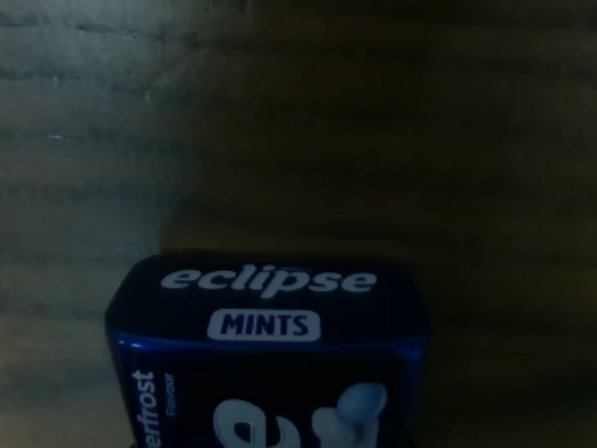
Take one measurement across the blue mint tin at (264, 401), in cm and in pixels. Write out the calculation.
Real size ~ 3.2 cm
Edges: (124, 401), (412, 401)
Apparent size = 412 - 124 = 288 px
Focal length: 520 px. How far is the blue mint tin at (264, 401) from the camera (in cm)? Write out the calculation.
Depth = focal length * real size / apparent size = 520 * 3.2 / 288 = 5.8 cm
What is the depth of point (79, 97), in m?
0.067
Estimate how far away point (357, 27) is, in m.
0.062
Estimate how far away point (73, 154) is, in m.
0.071
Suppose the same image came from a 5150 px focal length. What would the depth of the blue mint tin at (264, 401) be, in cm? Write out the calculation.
Depth = focal length * real size / apparent size = 5150 * 3.2 / 288 = 57.2 cm
